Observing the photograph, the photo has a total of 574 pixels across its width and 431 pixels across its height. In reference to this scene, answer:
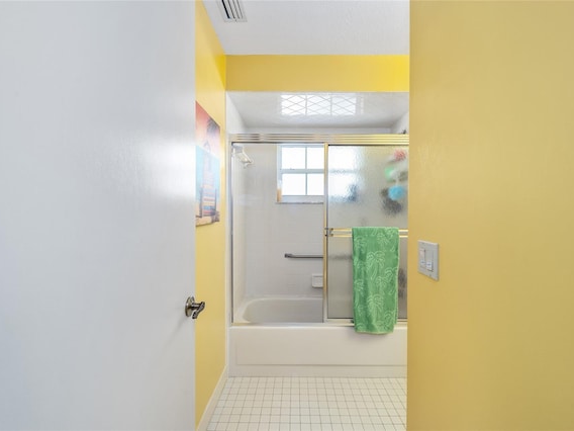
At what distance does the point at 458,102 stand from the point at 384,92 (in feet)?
5.52

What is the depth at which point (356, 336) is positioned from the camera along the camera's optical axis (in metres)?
2.41

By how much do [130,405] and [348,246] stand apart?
81.4 inches

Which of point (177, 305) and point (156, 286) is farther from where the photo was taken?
point (177, 305)

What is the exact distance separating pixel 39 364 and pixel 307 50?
2365 millimetres

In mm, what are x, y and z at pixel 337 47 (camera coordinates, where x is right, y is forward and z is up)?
(360, 2226, 1205)

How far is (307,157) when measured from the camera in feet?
11.1

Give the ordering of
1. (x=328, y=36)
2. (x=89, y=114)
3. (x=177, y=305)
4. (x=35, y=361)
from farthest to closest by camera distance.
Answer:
(x=328, y=36), (x=177, y=305), (x=89, y=114), (x=35, y=361)

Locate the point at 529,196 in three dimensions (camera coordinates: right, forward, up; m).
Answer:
(0.46, 0.58, 0.04)

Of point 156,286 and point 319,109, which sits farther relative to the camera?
point 319,109

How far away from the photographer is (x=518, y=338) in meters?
0.60

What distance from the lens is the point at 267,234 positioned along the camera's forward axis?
3375 mm

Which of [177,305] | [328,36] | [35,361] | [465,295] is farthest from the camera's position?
[328,36]

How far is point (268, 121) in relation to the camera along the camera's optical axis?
3.20 metres

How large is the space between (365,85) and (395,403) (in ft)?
7.43

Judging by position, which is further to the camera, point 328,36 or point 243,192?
point 243,192

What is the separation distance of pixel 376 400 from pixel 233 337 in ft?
3.66

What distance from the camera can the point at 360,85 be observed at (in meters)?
2.35

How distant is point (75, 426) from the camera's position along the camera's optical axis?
524 millimetres

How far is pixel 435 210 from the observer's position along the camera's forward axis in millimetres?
973

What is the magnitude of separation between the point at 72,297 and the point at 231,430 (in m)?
1.72

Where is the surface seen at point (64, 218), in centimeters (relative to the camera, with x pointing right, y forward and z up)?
(-34, 50, 0)

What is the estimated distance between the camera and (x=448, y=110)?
0.88m
